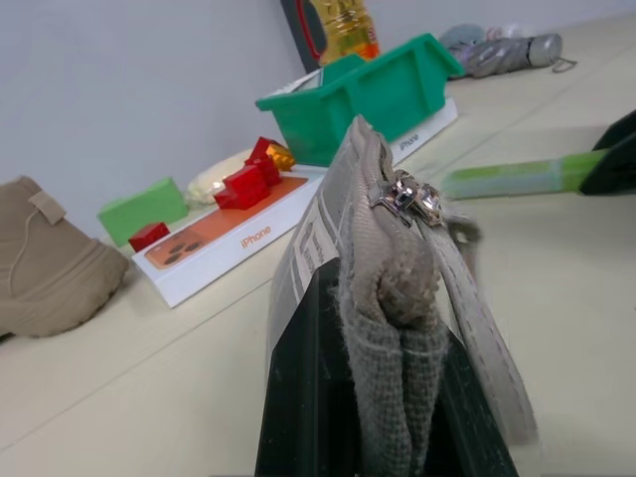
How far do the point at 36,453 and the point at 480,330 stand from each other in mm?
250

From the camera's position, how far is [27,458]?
213mm

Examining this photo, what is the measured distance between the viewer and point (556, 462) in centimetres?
11.9

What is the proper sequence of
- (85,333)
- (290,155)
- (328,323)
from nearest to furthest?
(328,323)
(85,333)
(290,155)

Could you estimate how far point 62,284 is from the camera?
0.328m

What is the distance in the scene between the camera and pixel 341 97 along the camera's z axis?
0.334 meters

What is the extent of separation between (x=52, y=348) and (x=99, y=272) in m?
0.071

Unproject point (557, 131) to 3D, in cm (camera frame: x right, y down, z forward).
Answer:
(20.1, -9.1, 32.3)

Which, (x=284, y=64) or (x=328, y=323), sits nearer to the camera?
(x=328, y=323)

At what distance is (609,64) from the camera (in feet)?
1.356

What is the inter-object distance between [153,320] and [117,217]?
0.235 m

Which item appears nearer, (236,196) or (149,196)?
(236,196)

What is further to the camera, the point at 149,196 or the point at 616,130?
the point at 149,196

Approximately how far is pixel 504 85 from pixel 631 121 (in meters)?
0.281

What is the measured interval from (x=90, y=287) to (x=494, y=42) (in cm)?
56.8

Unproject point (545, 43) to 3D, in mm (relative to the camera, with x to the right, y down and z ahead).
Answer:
(280, -243, 474)

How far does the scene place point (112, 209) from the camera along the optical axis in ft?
1.575

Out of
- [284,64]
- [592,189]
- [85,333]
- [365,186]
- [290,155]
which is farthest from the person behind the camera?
[284,64]

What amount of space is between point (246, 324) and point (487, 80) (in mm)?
476

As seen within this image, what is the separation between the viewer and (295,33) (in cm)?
87.2

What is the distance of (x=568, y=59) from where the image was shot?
0.482m

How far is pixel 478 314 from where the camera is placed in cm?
8.4

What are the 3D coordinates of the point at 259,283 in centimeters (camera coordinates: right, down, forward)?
(-4.2, 3.2, 29.1)
